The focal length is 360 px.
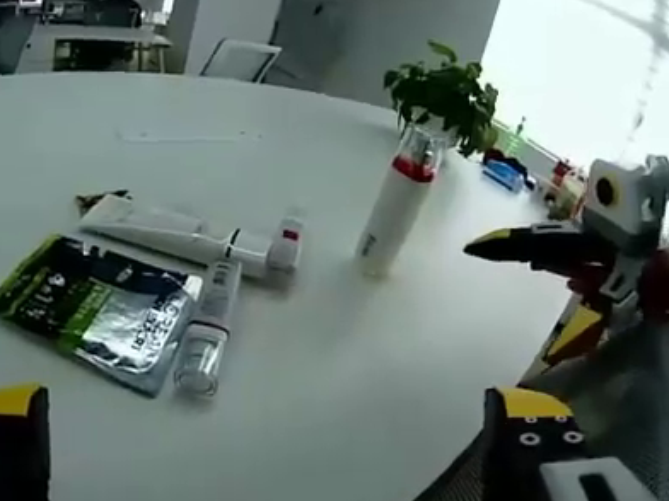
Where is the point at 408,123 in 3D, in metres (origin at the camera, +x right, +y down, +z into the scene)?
(0.233, -0.374, 1.023)

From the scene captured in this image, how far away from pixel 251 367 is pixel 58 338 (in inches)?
5.64

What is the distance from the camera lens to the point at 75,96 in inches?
22.93

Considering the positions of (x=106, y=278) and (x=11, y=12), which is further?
(x=11, y=12)

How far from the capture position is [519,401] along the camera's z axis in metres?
0.10

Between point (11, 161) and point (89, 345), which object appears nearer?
point (89, 345)

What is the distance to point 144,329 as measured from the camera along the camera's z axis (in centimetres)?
23.1

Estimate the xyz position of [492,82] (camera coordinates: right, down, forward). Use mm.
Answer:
(1188, -1161, 2220)

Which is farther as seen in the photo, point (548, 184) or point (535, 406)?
point (548, 184)

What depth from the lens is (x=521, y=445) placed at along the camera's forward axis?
0.08 metres

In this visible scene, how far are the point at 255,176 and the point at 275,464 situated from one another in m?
0.41

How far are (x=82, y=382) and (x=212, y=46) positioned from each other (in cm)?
295.6

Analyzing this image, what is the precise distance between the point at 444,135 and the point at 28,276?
41.48 inches

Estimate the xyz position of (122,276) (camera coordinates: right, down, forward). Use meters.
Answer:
(-0.174, 0.024, 0.261)

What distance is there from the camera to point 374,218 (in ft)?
1.25

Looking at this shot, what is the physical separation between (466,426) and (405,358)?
0.09 meters

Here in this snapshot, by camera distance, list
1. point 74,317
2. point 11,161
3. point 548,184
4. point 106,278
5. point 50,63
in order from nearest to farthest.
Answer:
point 74,317 < point 106,278 < point 11,161 < point 548,184 < point 50,63

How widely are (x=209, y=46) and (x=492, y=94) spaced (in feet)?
7.67

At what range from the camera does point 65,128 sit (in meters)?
0.45

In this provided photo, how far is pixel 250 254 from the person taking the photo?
12.43 inches

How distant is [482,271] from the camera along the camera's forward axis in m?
0.52

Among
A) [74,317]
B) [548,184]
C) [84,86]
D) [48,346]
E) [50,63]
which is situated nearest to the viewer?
[48,346]

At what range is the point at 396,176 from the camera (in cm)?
35.1
